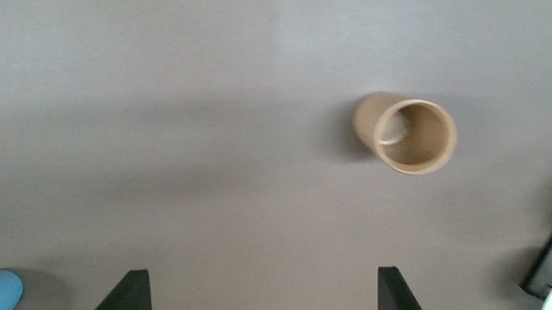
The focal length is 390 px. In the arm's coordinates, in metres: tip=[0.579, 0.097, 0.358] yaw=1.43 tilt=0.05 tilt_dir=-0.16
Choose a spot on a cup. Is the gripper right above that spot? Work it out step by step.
Cup: pixel (410, 132)
Going straight down, the gripper lands at: (281, 132)
Gap right in the picture ≈ 0.171 m
Gap up in the picture ≈ -0.001 m
Picture right, in the arm's axes = (cos(yaw), sin(yaw)) = (cos(1.43), sin(1.43)) = (0.140, 0.990)
Picture up, in the arm's axes = (-sin(yaw), cos(yaw)) = (-0.990, 0.140)
Move = gap right × picture right + gap up × picture up = 0.171 × (0.140, 0.990) + (-0.001) × (-0.990, 0.140) = (0.025, 0.169) m
New position = tip + move = (0.579, 0.097) + (0.025, 0.169) = (0.604, 0.266) m
Length of the move = √(0.025² + 0.169²) = 0.171 m
Lined up (within 0.02 m)? 0.171 ≥ 0.02, so no
